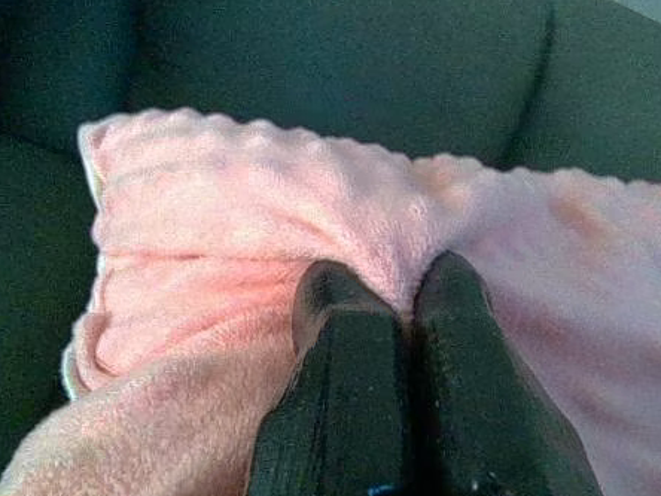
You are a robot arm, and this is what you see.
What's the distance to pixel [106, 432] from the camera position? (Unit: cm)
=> It's about 8.6 centimeters away.
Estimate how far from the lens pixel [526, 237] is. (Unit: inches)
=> 5.2 inches or so.
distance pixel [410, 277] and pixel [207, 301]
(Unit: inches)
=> Roughly 1.8 inches.
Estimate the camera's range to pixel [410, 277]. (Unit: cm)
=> Its depth is about 9.5 centimeters.
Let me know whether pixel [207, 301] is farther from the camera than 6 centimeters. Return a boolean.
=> True
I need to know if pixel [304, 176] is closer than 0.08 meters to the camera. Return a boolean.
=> False
